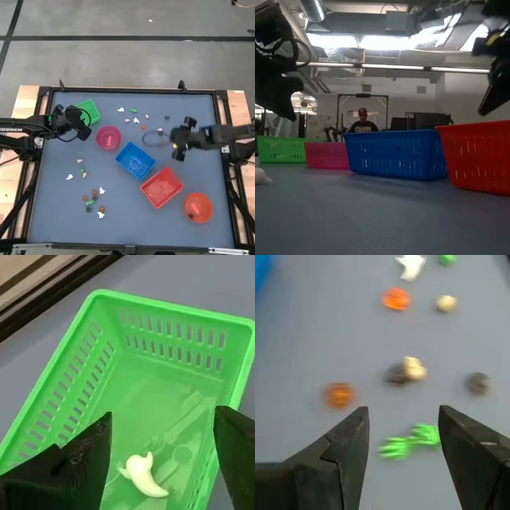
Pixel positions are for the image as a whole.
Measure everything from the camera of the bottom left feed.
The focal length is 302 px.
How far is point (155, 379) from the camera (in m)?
0.229
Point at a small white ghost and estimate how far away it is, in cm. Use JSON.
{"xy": [142, 476], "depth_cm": 18.5}
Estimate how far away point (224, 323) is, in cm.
17.4
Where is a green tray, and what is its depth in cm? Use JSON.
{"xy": [106, 346], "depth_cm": 23.0}
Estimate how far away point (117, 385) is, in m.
0.233
